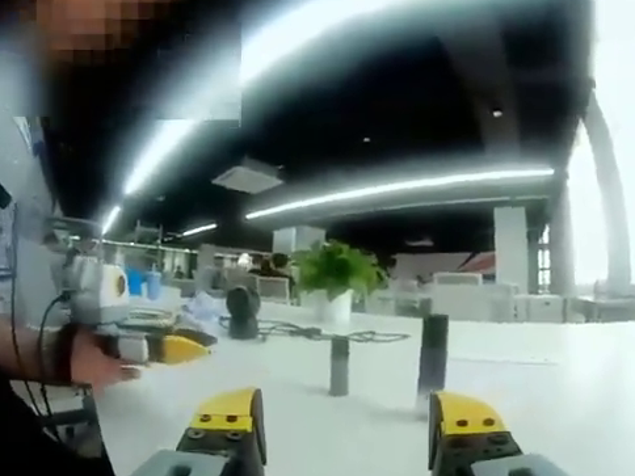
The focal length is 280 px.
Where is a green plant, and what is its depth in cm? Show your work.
Pixel: (333, 266)
Opposite edges: (299, 275), (376, 263)
Size in the image = sqrt((376 - 299)**2 + (275 - 263)**2) = 78 px
True size ~ 29.7 cm
Distance from the camera = focal length * true size / size in the image = 280 * 29.7 / 78 = 106.6 cm
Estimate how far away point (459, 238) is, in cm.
491.5
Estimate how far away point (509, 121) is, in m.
2.436
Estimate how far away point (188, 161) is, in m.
3.368
